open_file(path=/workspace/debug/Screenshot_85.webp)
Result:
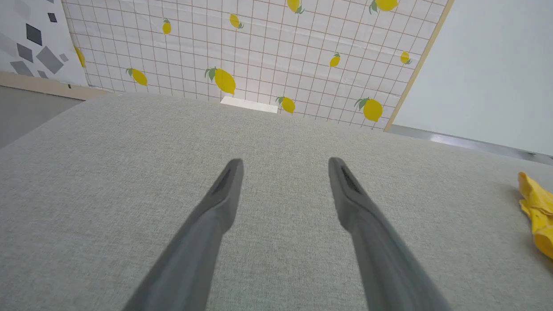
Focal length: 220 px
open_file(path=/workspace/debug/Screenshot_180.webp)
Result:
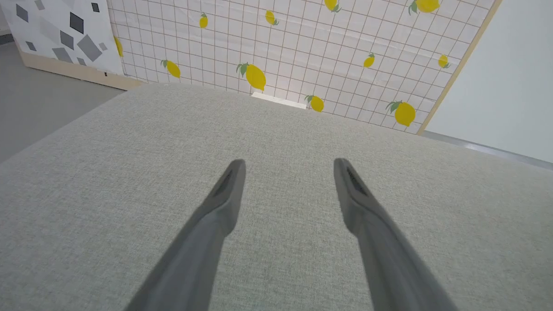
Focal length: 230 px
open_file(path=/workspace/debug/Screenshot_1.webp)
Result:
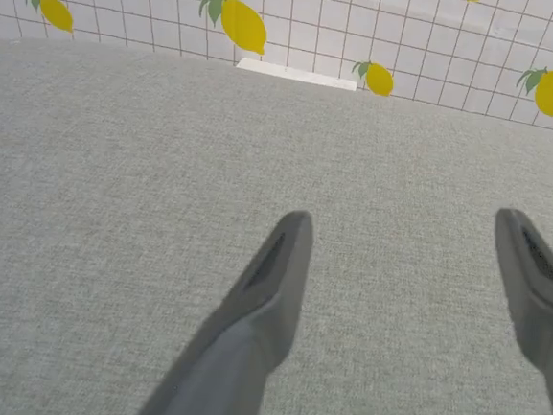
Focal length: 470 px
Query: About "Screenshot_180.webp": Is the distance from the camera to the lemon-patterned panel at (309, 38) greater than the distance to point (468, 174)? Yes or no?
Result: Yes.
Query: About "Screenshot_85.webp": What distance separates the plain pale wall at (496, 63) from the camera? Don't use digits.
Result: Eighty-five centimetres.
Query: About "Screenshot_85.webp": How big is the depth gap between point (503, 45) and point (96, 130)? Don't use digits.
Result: Fifty-five centimetres.
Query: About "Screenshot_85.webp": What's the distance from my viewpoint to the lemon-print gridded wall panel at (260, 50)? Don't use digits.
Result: Seventy-three centimetres.
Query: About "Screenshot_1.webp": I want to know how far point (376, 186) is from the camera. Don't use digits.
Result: Twenty-six centimetres.
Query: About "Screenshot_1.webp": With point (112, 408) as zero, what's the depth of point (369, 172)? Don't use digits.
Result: Ten centimetres.
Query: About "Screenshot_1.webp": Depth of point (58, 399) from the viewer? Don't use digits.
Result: Seventeen centimetres.
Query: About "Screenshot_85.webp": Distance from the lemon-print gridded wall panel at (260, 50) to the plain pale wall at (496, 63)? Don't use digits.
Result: Ninety-nine centimetres.
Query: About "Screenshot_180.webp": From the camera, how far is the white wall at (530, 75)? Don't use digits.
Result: Eighty centimetres.
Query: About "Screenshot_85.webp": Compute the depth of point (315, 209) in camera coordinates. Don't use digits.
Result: Twenty centimetres.
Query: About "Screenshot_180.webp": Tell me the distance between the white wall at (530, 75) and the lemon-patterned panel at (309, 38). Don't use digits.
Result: Ninety-one centimetres.
